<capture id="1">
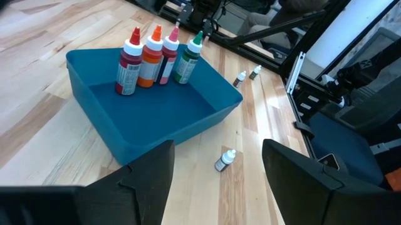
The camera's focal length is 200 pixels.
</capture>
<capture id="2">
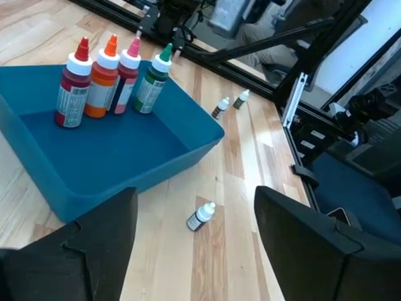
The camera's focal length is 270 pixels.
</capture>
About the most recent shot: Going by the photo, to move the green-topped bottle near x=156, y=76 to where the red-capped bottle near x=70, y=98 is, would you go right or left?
left
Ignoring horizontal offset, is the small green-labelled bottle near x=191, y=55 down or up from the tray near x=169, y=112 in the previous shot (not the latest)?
up
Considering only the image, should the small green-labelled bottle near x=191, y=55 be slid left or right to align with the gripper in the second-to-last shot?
right
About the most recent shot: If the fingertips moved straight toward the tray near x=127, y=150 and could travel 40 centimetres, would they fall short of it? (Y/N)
N
